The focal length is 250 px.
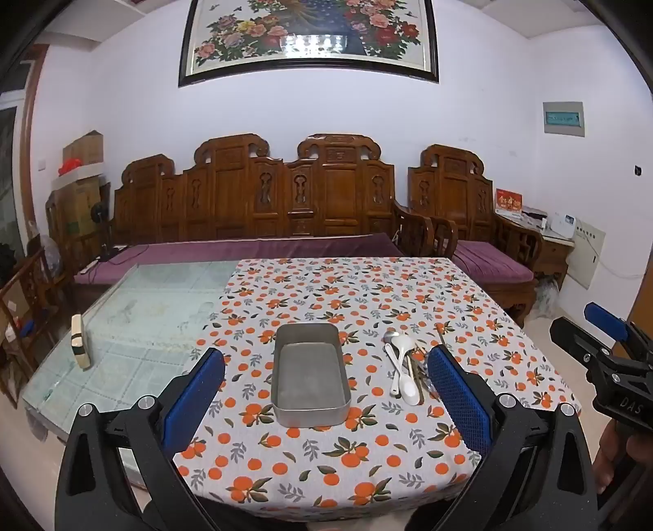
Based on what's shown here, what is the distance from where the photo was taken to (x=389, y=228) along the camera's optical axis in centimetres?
155.3

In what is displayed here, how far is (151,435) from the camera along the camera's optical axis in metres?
0.05

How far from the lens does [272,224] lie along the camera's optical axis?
152.0 centimetres

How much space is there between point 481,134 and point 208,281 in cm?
197.8

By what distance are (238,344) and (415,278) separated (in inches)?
23.30

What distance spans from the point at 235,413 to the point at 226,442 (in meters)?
0.06

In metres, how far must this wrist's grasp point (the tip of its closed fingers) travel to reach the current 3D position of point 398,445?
0.31

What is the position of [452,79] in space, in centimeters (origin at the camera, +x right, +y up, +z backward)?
(91.5, 142.9, -120.9)

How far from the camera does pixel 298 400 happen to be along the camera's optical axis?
15.53 inches

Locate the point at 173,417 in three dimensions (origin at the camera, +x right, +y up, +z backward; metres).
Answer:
(-0.050, -0.046, -0.062)

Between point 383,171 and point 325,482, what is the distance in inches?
62.78

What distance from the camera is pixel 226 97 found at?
125.4cm

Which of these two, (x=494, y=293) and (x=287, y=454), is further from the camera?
(x=494, y=293)

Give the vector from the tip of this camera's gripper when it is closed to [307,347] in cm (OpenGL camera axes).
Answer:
(-3.8, -11.1, -38.2)

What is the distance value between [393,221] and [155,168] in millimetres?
1718

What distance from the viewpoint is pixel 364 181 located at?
1491 millimetres

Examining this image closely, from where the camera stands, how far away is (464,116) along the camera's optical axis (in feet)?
4.36

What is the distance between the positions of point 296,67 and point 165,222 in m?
1.38

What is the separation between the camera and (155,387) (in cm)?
38.4

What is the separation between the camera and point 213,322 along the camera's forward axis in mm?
580

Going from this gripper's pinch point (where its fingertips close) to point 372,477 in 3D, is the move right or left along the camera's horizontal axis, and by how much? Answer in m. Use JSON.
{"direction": "right", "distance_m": 0.066}

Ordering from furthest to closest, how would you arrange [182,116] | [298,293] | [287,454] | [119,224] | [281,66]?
[119,224] → [182,116] → [281,66] → [298,293] → [287,454]

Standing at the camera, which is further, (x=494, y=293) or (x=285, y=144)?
(x=285, y=144)

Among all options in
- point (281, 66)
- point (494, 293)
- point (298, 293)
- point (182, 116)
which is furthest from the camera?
point (182, 116)

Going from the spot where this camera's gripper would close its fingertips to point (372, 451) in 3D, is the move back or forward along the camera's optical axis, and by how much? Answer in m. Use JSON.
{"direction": "forward", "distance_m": 0.175}

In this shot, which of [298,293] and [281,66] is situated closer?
[298,293]

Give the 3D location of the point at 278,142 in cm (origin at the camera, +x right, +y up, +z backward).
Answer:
(-30.1, 86.8, -142.2)
